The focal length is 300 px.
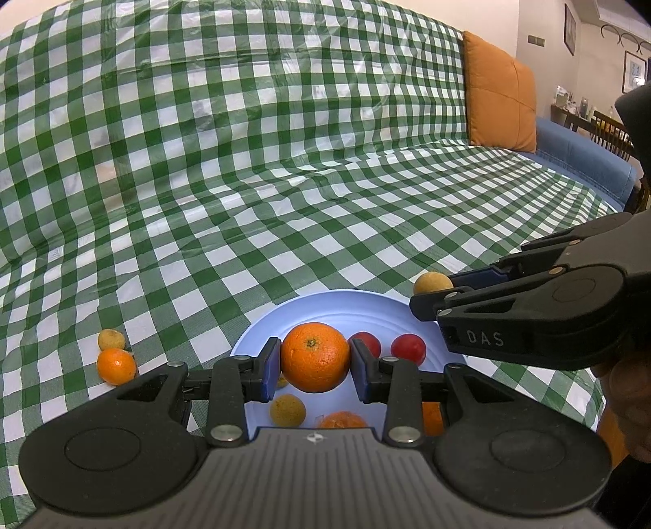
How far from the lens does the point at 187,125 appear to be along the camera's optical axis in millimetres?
442

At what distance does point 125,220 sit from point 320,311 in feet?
1.189

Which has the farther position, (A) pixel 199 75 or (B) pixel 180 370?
(A) pixel 199 75

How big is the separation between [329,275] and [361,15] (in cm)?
65.2

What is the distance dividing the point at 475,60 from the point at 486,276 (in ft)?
3.370

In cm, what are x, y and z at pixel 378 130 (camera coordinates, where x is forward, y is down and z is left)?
(66.9, -34.3, -14.7)

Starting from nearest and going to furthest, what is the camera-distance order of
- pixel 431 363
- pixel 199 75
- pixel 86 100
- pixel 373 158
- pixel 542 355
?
pixel 542 355, pixel 431 363, pixel 86 100, pixel 199 75, pixel 373 158

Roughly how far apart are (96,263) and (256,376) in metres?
0.383

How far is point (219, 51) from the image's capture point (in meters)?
0.415

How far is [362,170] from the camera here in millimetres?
578

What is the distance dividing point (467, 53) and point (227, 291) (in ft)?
3.565

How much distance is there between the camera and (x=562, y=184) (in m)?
0.735

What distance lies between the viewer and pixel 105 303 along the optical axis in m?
0.292

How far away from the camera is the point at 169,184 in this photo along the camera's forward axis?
46.8 cm

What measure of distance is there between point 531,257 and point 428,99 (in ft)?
2.584

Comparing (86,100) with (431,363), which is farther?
(86,100)

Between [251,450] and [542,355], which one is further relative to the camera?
[542,355]

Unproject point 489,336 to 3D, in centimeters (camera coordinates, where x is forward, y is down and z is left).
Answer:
(10.3, 2.5, -6.7)

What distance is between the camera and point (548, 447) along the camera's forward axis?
1.73 inches

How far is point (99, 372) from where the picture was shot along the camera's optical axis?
0.215 m

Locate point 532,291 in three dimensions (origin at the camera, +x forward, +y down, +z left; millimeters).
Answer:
(98, 8, -85)

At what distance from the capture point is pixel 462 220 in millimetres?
467

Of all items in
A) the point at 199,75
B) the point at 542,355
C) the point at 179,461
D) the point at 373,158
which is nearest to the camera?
the point at 179,461
